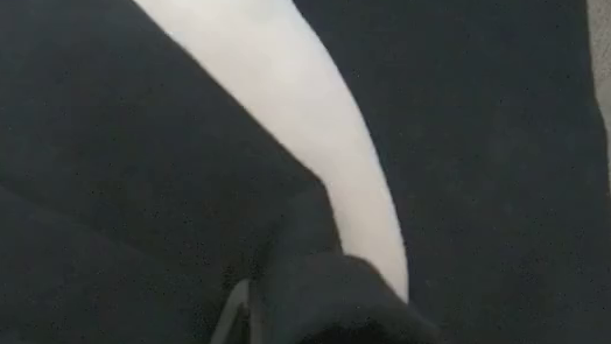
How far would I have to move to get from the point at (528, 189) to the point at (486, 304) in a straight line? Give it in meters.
0.036 meters
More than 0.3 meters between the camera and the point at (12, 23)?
No
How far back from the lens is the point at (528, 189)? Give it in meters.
0.155 meters
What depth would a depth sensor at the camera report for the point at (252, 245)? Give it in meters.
0.134 meters
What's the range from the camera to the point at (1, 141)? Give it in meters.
0.124 meters
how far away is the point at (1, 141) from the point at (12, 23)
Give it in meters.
0.030 meters
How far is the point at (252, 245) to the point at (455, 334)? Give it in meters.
0.052 meters
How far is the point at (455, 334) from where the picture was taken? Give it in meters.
0.133 meters
